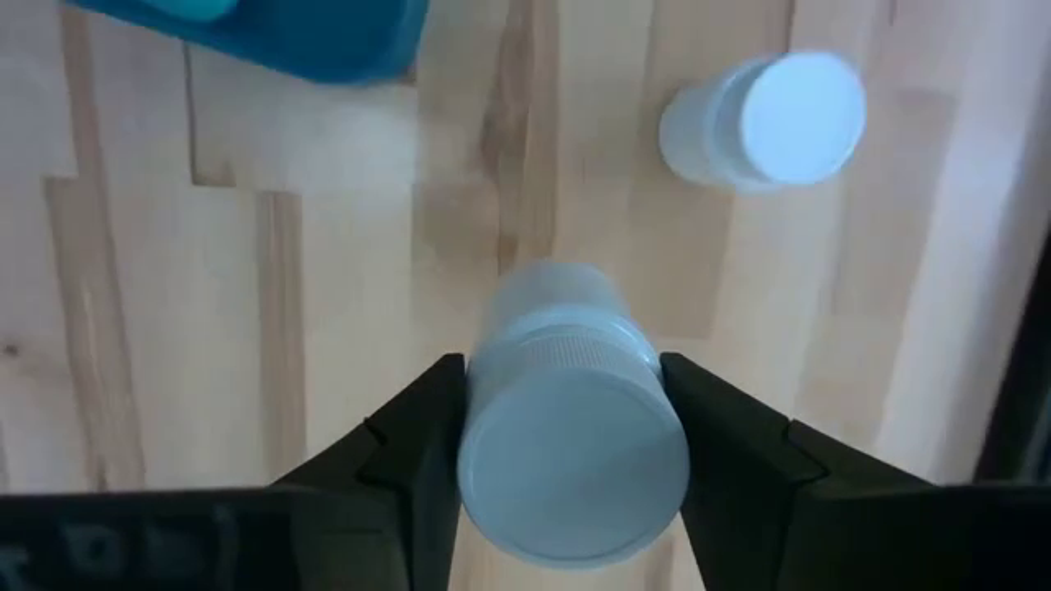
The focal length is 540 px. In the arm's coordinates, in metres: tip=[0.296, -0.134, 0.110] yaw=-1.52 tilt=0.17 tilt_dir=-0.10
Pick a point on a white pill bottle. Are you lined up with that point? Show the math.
White pill bottle: pixel (573, 444)
Where the gripper would land: (572, 384)
Gap right in the image ≈ -0.003 m
Gap up in the image ≈ 0.003 m
Image right, in the arm's axes = (cos(yaw), sin(yaw)) = (cos(-1.52), sin(-1.52)) = (0.051, -0.999)
Image up, in the arm's axes = (-sin(yaw), cos(yaw)) = (0.999, 0.051)
Move = gap right * image right + gap up * image up = -0.003 * (0.051, -0.999) + 0.003 * (0.999, 0.051) = (0.003, 0.003) m
Target = tip + move = (0.296, -0.134) + (0.003, 0.003) = (0.299, -0.131) m
Length of the move = sqrt(0.003^2 + 0.003^2) = 0.004 m
Lined up (within 0.02 m)? 0.004 < 0.02, so yes
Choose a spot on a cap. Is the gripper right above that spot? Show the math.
Cap: pixel (485, 412)
Where the gripper would land: (572, 384)
Gap right in the image ≈ -0.016 m
Gap up in the image ≈ 0.008 m (as if seen from straight overhead; perspective puts the point's pixel below the landing spot)
Image right, in the arm's axes = (cos(yaw), sin(yaw)) = (cos(-1.52), sin(-1.52)) = (0.051, -0.999)
Image up, in the arm's axes = (-sin(yaw), cos(yaw)) = (0.999, 0.051)
Move = gap right * image right + gap up * image up = -0.016 * (0.051, -0.999) + 0.008 * (0.999, 0.051) = (0.007, 0.016) m
Target = tip + move = (0.296, -0.134) + (0.007, 0.016) = (0.303, -0.118) m
Length of the move = sqrt(0.007^2 + 0.016^2) = 0.017 m
Lined up (within 0.02 m)? 0.017 < 0.02, so yes
